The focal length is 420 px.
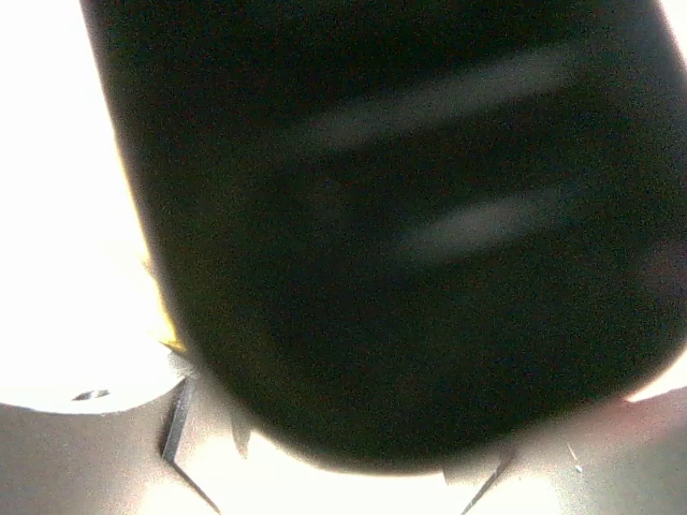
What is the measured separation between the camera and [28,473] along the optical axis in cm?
3.0

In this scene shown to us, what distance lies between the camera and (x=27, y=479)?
0.03 metres

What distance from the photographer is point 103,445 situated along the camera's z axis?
0.101ft
